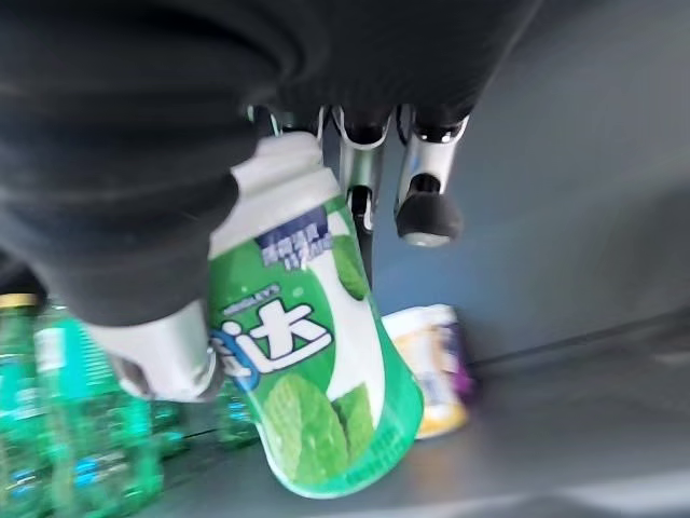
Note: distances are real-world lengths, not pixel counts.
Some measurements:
The distance from pixel (668, 475) to pixel (231, 173) is 0.202 m.
Looking through the camera, pixel (668, 475) is about 0.137 m away.
A straight line from pixel (30, 198) to pixel (212, 315) would be 0.045 m long.
The distance from the camera to pixel (632, 355) is 0.292 m.
The camera is separated from pixel (231, 173) by 0.066 m.
Along the camera's viewing axis, pixel (212, 315) is 0.086 m out.
